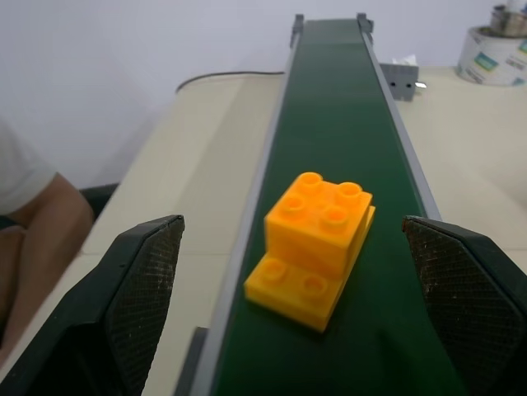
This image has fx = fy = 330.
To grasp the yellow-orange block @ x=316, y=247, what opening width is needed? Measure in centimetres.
3.1 centimetres
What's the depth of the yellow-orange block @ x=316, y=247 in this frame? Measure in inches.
4.3 inches
